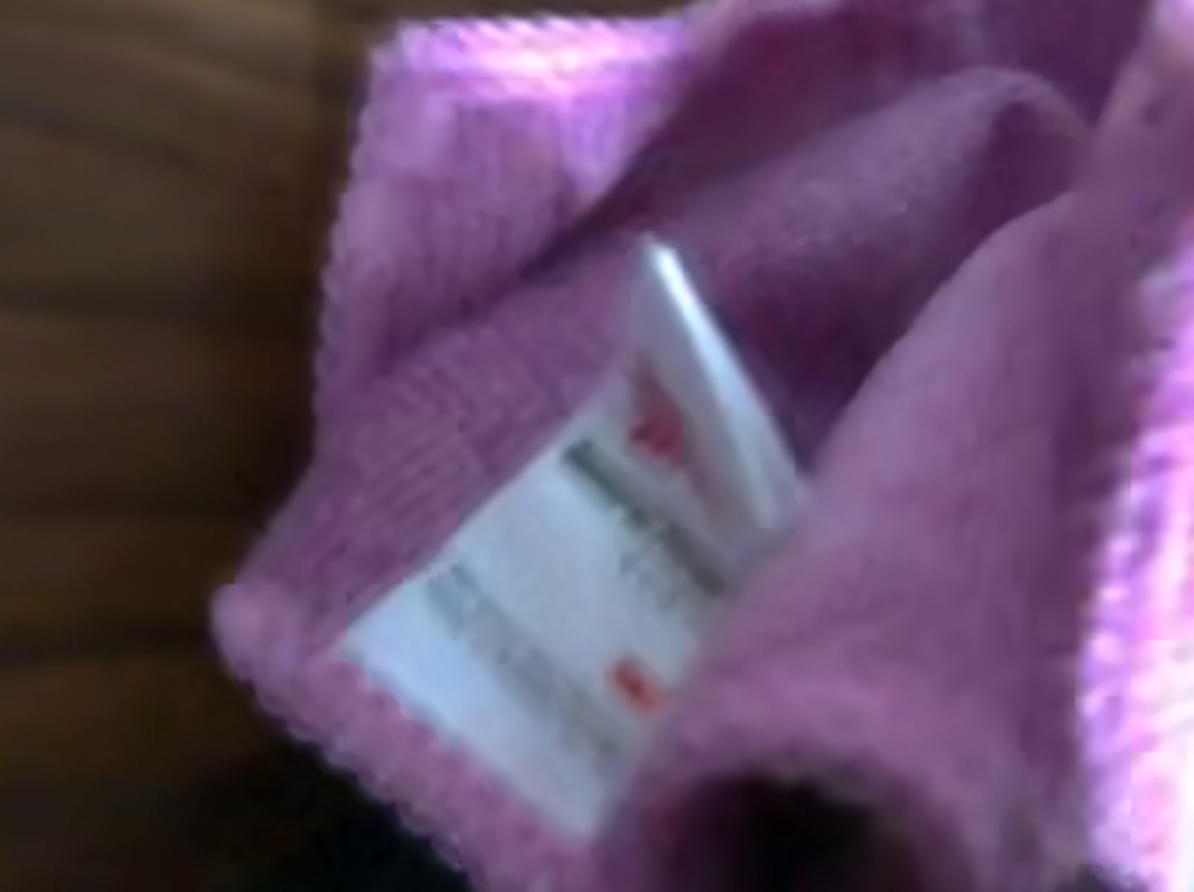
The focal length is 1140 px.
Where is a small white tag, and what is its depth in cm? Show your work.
Position in the image: (530, 638)
Endpoints: (459, 745), (745, 383)
Apparent size = sqrt((745 - 459)^2 + (745 - 383)^2) = 461 px
Actual size: about 3.3 cm
Distance from the camera = focal length * actual size / apparent size = 1140 * 3.3 / 461 = 8.2 cm
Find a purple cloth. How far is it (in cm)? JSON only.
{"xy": [1038, 229], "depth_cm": 9.0}
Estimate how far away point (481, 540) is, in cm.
8.0
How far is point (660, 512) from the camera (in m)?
0.082
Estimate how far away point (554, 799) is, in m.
0.070
